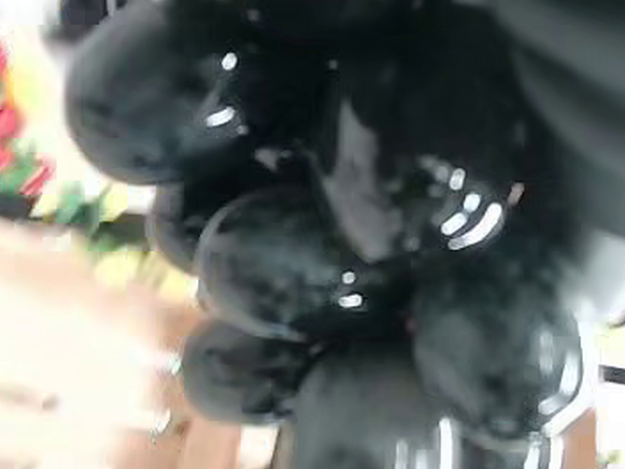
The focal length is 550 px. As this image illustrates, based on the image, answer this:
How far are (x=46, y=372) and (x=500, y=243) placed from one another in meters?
0.742

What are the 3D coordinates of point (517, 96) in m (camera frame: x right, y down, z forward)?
(0.024, -0.016, 0.064)

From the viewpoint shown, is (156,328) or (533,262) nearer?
(533,262)

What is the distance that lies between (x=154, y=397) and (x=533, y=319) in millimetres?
774

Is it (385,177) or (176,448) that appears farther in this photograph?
(176,448)

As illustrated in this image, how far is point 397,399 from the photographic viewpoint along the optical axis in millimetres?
74

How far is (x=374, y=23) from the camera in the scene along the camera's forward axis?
0.219ft

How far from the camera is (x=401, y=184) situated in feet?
0.205

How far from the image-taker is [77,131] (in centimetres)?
7.8

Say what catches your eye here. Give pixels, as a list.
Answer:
- glossy black grapes (321, 243)

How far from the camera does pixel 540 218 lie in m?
0.071

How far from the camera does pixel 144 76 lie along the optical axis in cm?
7.2

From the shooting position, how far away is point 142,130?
0.073 meters

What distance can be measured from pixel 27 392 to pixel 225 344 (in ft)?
2.304

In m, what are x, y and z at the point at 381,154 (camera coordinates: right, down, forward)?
(0.008, -0.009, 0.063)

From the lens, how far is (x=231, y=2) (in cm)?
6.8
